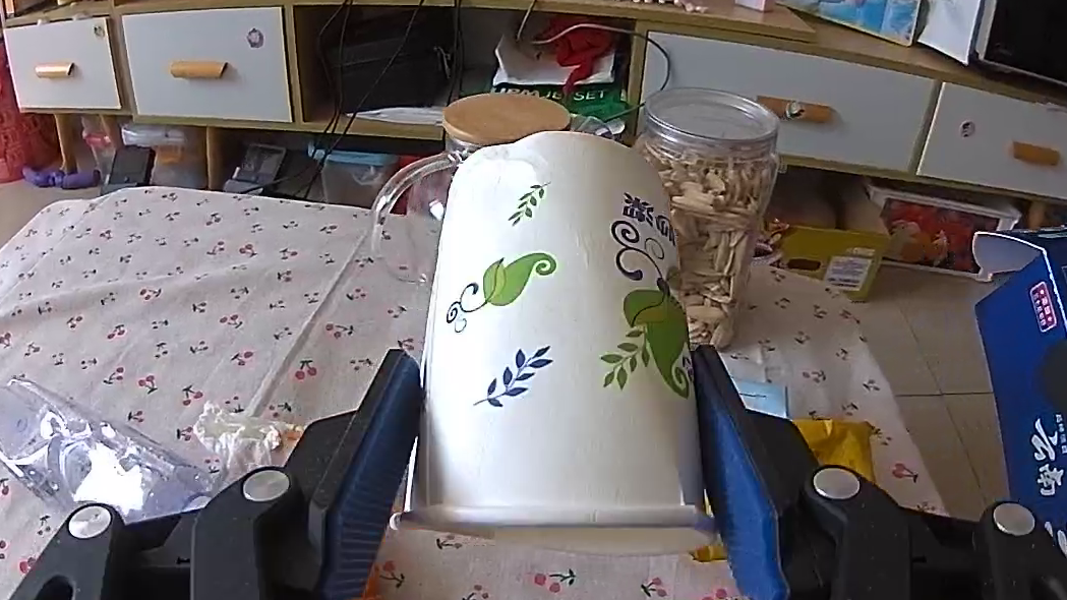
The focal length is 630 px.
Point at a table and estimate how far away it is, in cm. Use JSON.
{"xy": [87, 291], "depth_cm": 37.9}
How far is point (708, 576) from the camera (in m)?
0.256
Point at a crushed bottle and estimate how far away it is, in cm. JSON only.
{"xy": [87, 454], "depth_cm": 22.5}
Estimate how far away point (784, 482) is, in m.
0.075
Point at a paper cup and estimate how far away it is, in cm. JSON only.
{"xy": [560, 321], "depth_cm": 10.0}
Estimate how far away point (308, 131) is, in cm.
97.7
